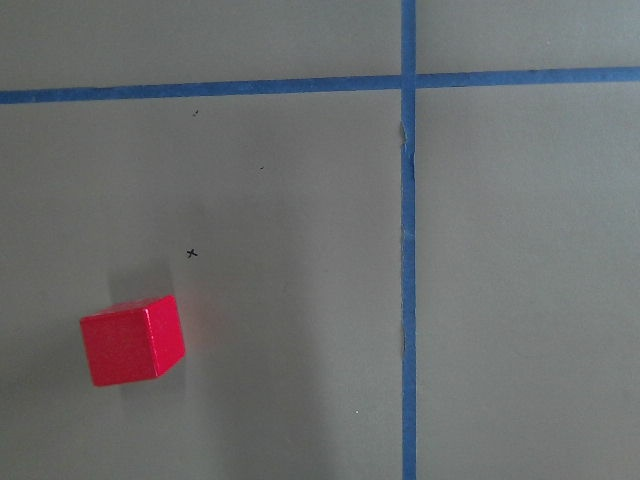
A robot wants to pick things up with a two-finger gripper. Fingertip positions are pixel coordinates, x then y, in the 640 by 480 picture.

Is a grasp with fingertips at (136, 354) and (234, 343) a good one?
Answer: No

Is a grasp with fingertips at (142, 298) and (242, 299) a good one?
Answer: No

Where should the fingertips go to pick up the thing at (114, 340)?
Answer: [[124, 288], [155, 381]]

